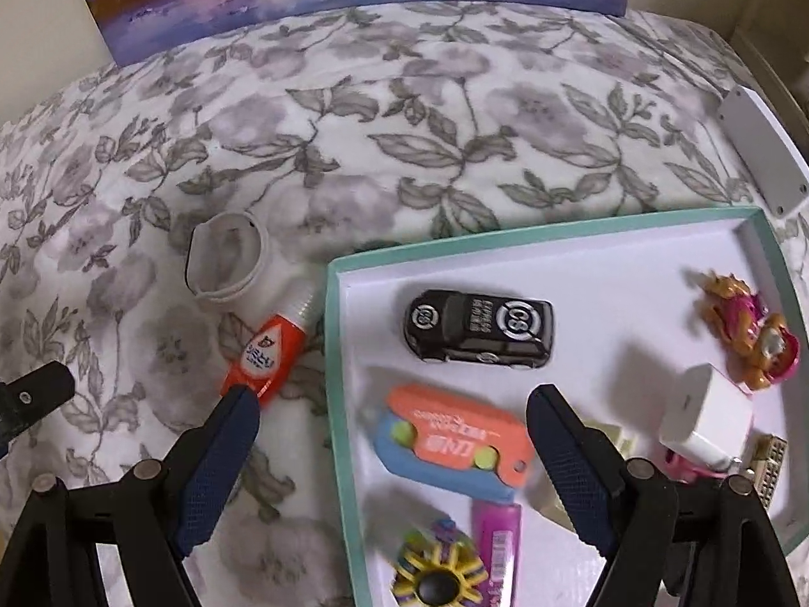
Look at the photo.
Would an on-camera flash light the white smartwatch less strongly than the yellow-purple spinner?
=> yes
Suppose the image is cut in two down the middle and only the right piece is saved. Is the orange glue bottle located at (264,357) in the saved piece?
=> no
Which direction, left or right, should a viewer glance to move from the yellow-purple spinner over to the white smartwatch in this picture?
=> left
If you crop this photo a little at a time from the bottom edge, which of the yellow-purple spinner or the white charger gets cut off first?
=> the yellow-purple spinner
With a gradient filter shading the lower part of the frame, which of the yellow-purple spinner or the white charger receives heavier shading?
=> the yellow-purple spinner
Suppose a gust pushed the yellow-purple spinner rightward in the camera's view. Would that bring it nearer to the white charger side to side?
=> yes
